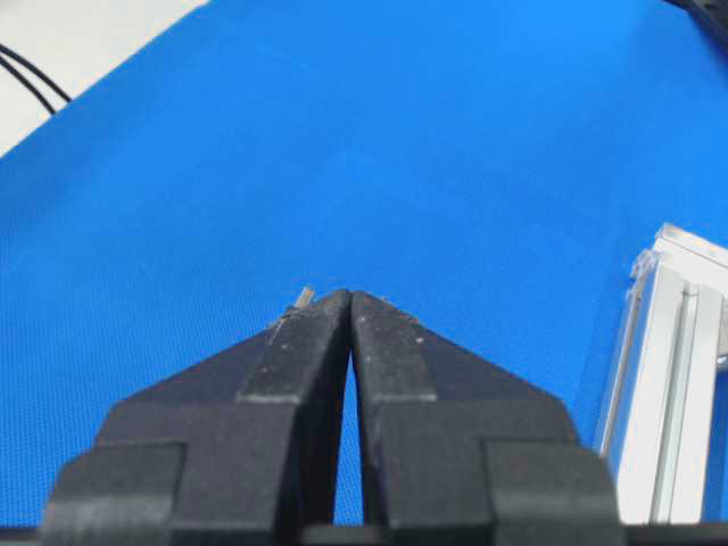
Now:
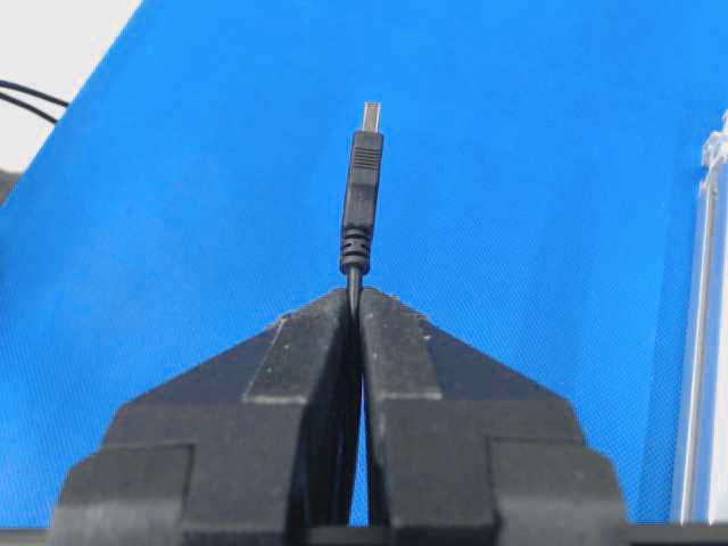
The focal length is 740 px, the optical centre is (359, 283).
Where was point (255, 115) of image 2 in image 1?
[242, 144]
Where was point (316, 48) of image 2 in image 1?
[309, 104]
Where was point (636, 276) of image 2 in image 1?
[560, 356]
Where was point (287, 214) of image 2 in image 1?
[253, 232]
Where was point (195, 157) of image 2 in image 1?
[177, 165]
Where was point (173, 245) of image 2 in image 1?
[139, 232]
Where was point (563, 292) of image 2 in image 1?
[493, 354]
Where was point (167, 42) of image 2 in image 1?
[175, 67]
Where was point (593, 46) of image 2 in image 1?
[552, 162]
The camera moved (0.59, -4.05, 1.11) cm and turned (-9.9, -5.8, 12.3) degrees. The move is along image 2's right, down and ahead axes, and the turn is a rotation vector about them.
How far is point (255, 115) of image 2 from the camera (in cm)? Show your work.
In image 1: (242, 144)
Lens distortion: small
Without the rotation = (242, 144) rotated by (9.9, 5.8, -12.3) degrees = (272, 31)
Parallax in y = 31 - 115 = -84 px
Pixels from centre = 31 - 283 = -252 px
Depth = (focal length * move down - pixels from centre * move ahead) / parallax = (740 * (-4.05) - (-252) * 1.11) / (-84) = (-2997 - (-279.72)) / (-84) = -2717.28 / (-84) = 32.3 cm
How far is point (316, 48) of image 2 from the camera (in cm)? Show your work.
In image 1: (309, 104)
Lens distortion: small
Without the rotation = (309, 104) rotated by (9.9, 5.8, -12.3) degrees = (330, -29)
Parallax in y = -29 - 48 = -77 px
Pixels from centre = -29 - 283 = -312 px
Depth = (focal length * move down - pixels from centre * move ahead) / parallax = (740 * (-4.05) - (-312) * 1.11) / (-77) = (-2997 - (-346.32)) / (-77) = -2650.68 / (-77) = 34.4 cm
